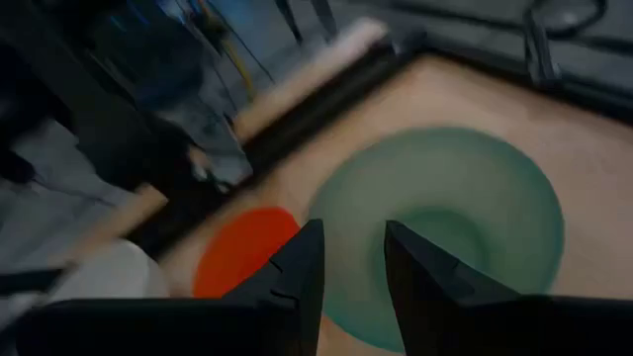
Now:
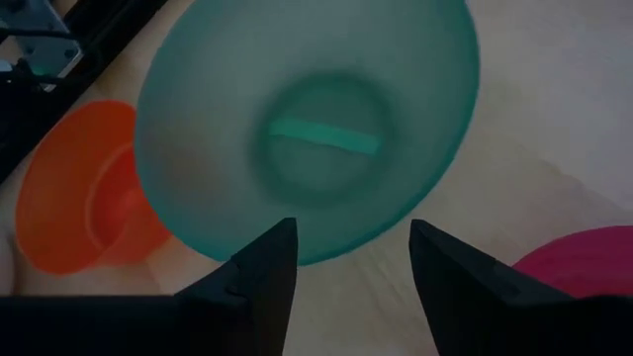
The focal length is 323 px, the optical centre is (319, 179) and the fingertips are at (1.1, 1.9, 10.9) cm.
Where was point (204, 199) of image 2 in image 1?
[336, 291]
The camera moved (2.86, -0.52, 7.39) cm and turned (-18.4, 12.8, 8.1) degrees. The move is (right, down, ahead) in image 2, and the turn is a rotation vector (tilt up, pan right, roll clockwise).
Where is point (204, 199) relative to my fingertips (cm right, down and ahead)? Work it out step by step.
Same point in image 1: (336, 291)
Lens distortion: small
Corrected for the turn = (336, 291) rotated by (18.4, -12.8, -8.1) degrees = (272, 185)
Shift in x = 272 − 204 = 68 px
Pixels from centre = 272 − 319 = -47 px
Depth = (focal length × move right − pixels from centre × move ahead) / shift = (323 × 2.86 − (-47) × 7.39) / 68 = (923.78 − (-347.33)) / 68 = 1271.11 / 68 = 18.7 cm
Right of the camera = (x − centre x) × depth / focal length = (204 − 319) × 18.7 / 323 = -6.7 cm
Down from the camera = (y − centre y) × depth / focal length = (199 − 179) × 18.7 / 323 = 1.2 cm
From the fingertips = (right, down, depth) − fingertips = (-6.7, 1.2, 18.7) − (1.1, 1.9, 10.9) = (-7.8, -0.7, 7.8) cm
Would the fingertips close on that exact spot? no
